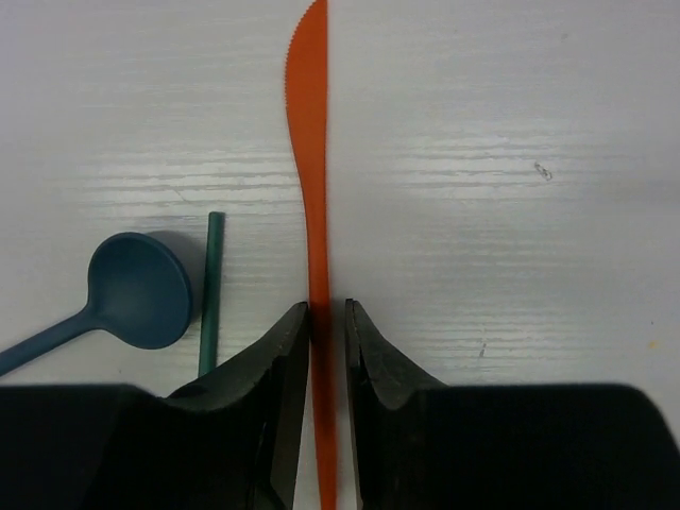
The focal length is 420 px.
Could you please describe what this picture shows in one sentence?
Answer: A black gripper is positioned around an orange knife on a pale, wood-grained surface, with a dark blue spoon and a thin green stick lying to the left.
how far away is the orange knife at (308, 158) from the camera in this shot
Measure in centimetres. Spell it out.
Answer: Fourteen centimetres.
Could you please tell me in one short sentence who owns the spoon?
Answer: I can't tell from the photo who owns the spoon.
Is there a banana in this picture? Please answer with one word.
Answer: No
